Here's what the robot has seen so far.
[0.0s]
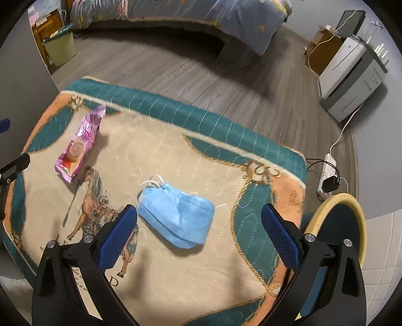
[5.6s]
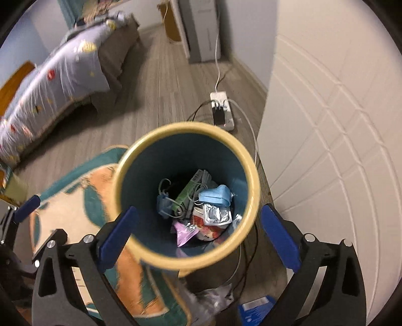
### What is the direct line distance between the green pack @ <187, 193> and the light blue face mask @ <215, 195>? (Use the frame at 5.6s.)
roughly 0.072 m

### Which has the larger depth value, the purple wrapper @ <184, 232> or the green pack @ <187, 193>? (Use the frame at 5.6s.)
It's the green pack.

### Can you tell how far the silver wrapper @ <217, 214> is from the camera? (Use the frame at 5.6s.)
The camera is 0.360 m from the silver wrapper @ <217, 214>.

